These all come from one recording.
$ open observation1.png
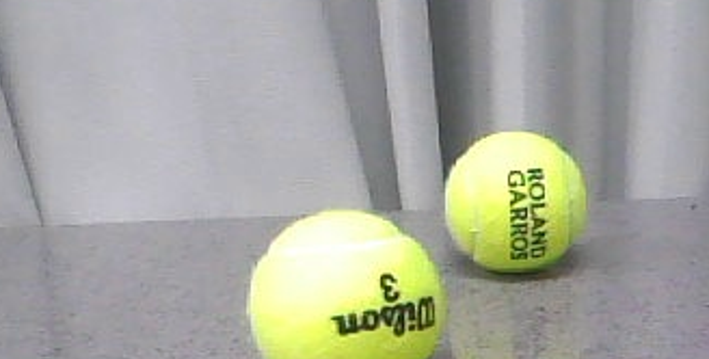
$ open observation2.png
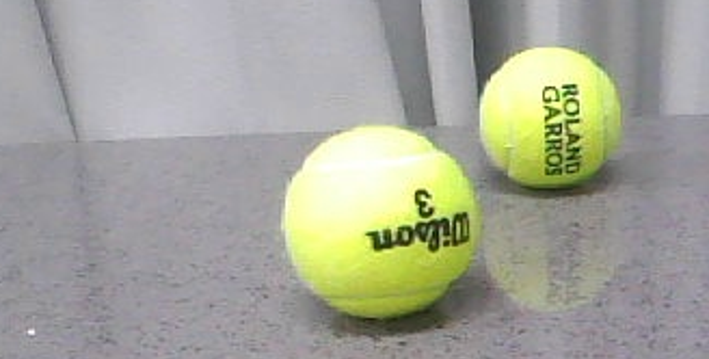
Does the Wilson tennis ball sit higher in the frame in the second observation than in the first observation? Yes.
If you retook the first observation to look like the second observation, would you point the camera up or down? Down.
